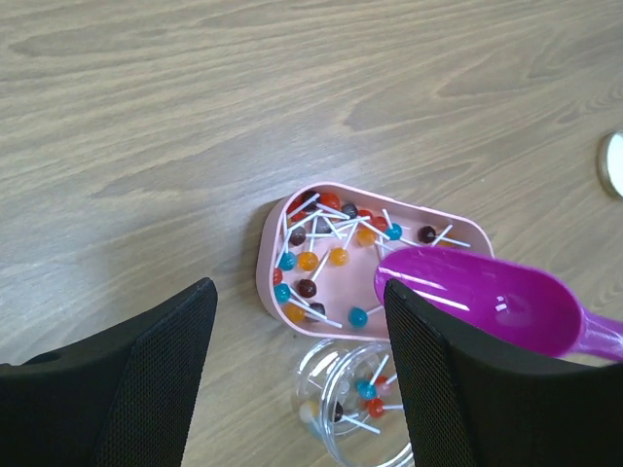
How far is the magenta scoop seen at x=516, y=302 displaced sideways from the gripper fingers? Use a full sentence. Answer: Relative to the jaws, the side-to-side position of the magenta scoop seen at x=516, y=302 is 5.1 inches to the right.
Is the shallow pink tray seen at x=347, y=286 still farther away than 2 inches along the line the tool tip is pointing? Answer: yes
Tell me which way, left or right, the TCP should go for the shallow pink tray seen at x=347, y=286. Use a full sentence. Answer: In this image, the shallow pink tray seen at x=347, y=286 sits on the gripper's right.
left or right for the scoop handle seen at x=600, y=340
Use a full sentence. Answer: Aligning the TCP with the scoop handle seen at x=600, y=340 requires a shift to the right.
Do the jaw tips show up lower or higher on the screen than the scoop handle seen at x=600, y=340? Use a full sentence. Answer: The jaw tips are higher in the 2D image.
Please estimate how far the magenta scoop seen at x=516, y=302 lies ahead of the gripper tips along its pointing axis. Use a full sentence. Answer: Depth-wise, along the approach, the magenta scoop seen at x=516, y=302 lies in front of the fingers by 1.5 inches.
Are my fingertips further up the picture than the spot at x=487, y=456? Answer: Yes.
